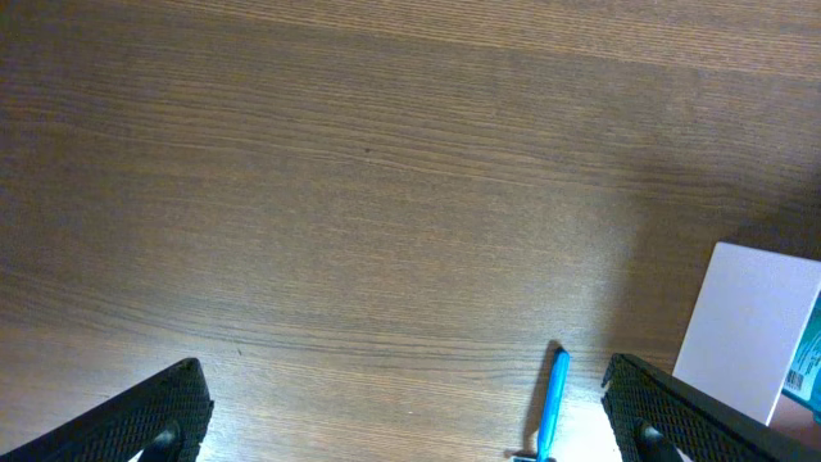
How far is it from the fingertips to the mouthwash bottle? Report lengths in mm. No need to be exact. Write numbers in words. Two hundred ninety-eight millimetres
